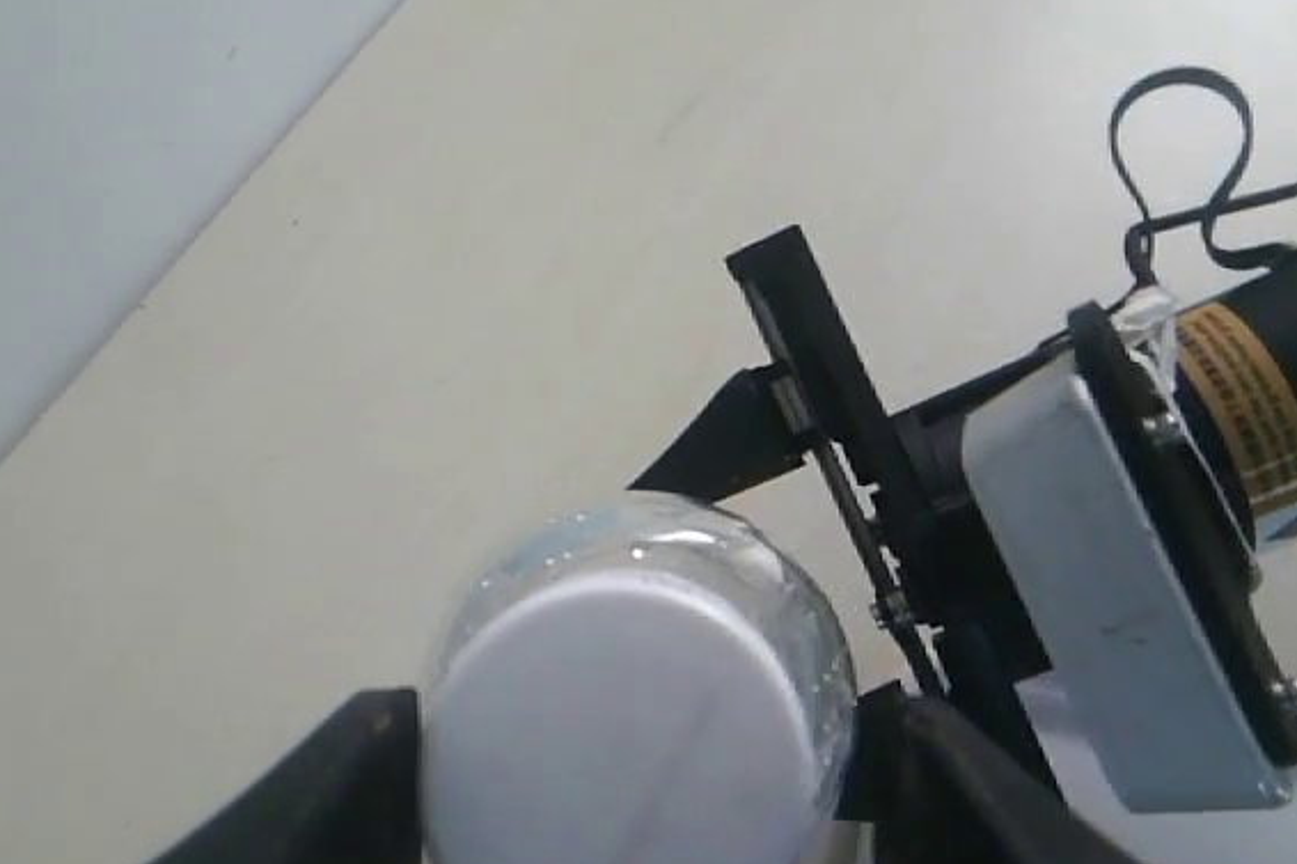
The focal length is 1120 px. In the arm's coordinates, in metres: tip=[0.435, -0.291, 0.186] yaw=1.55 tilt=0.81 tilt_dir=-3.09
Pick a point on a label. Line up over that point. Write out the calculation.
Label: at (1231, 367)
Going straight down, the gripper lands at: (663, 777)
Error right in the picture ≈ 0.108 m
Error up in the picture ≈ 0.094 m
Picture right, in the arm's axes = (cos(yaw), sin(yaw)) = (cos(1.55), sin(1.55)) = (0.021, 1.000)
Picture up, in the arm's axes = (-sin(yaw), cos(yaw)) = (-1.000, 0.021)
Move = error right × picture right + error up × picture up = 0.108 × (0.021, 1.000) + 0.094 × (-1.000, 0.021) = (-0.092, 0.110) m
Target = tip + move = (0.435, -0.291) + (-0.092, 0.110) = (0.343, -0.181) m
Length of the move = √((-0.092)² + 0.110²) = 0.143 m
Lined up already (within 0.02 m)? 0.143 ≥ 0.02, so no
